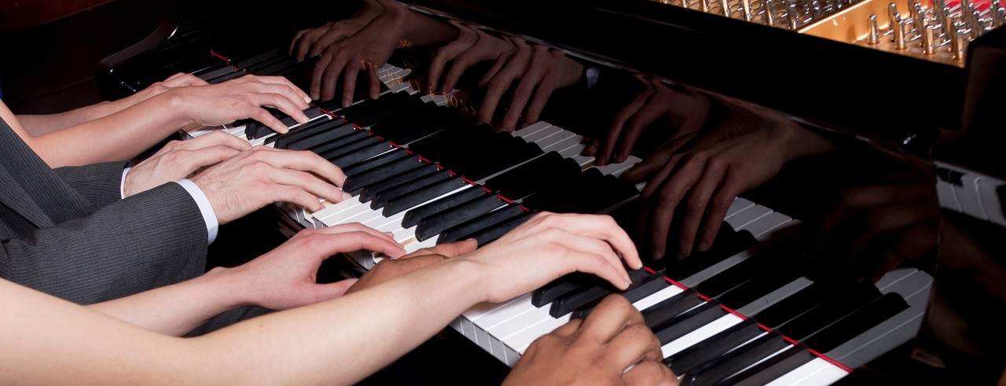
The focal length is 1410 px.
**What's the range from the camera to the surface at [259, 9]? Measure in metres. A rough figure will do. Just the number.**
1.8

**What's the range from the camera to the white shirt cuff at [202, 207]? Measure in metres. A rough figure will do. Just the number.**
1.5

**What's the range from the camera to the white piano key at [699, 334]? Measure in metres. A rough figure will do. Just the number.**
1.2

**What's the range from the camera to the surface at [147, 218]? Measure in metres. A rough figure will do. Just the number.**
1.4

